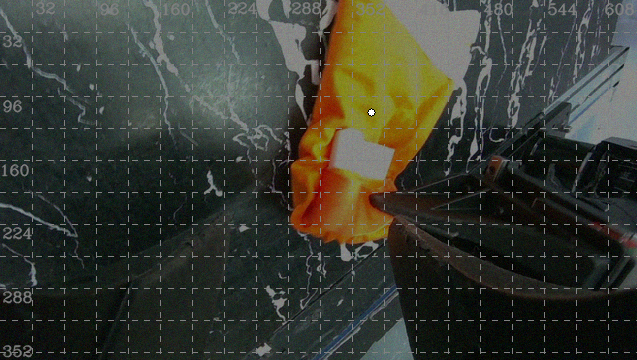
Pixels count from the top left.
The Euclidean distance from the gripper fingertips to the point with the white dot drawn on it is 7.4 cm.
